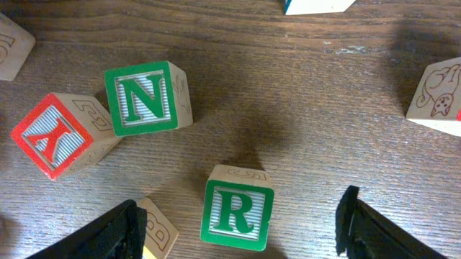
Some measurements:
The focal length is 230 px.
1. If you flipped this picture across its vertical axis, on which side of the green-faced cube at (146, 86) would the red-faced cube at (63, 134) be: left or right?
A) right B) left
A
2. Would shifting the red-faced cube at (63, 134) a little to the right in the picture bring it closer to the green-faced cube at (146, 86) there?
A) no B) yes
B
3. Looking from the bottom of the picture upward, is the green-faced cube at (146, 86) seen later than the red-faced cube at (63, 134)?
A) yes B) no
A
